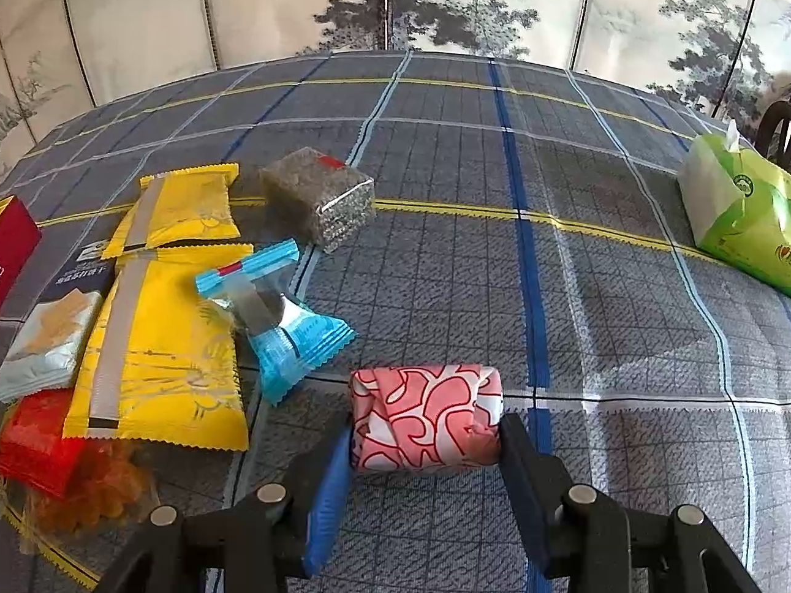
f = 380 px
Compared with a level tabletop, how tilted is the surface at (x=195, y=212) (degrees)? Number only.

15

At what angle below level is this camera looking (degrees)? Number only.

51

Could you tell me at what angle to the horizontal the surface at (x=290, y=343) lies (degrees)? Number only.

47

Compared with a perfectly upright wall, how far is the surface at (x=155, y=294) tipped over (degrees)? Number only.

65

